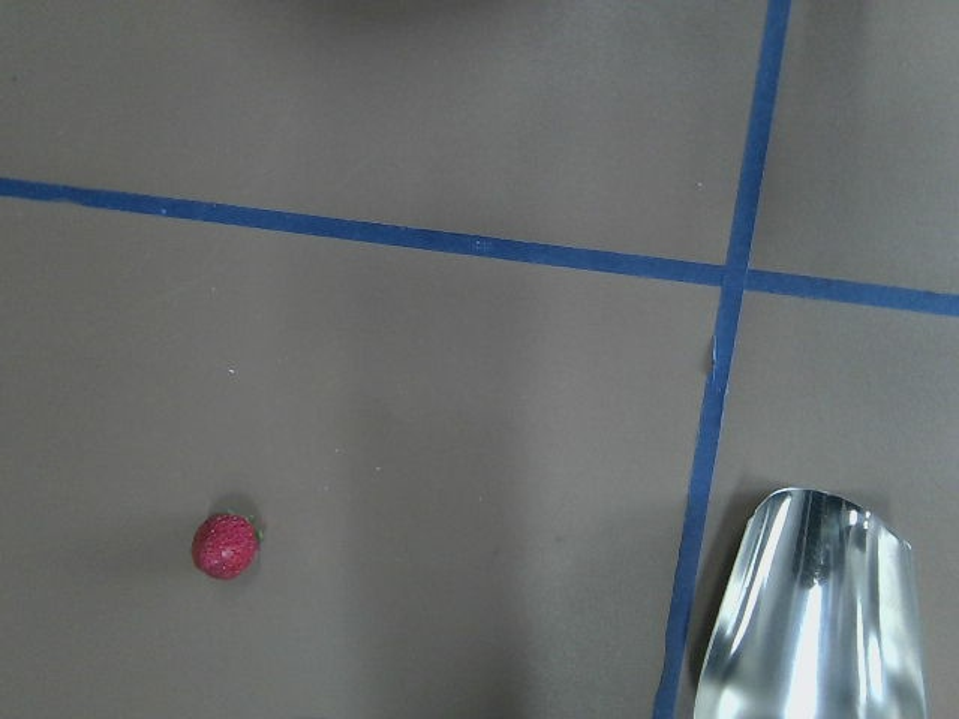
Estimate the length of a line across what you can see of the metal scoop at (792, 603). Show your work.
Physical size ≈ 8.5 cm
Edge pixels: (722, 603), (916, 603)
Size in the image = 916 − 722 = 194 px
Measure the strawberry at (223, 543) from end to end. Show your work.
Physical size ≈ 3.1 cm
Edge pixels: (203, 523), (246, 566)
Size in the image = √((246 − 203)² + (566 − 523)²) = 61 px
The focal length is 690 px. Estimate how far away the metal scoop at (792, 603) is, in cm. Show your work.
Distance from the camera = focal length × physical size / size in the image = 690 × 8.5 / 194 = 30.2 cm
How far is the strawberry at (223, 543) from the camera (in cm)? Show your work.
Distance from the camera = focal length × physical size / size in the image = 690 × 3.1 / 61 = 35.1 cm
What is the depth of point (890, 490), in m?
0.324
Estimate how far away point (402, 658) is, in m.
0.355
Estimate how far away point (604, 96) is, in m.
0.328
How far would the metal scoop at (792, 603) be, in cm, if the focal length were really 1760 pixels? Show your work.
Distance from the camera = focal length × physical size / size in the image = 1760 × 8.5 / 194 = 77.1 cm
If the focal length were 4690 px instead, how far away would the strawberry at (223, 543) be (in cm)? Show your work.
Distance from the camera = focal length × physical size / size in the image = 4690 × 3.1 / 61 = 238.3 cm
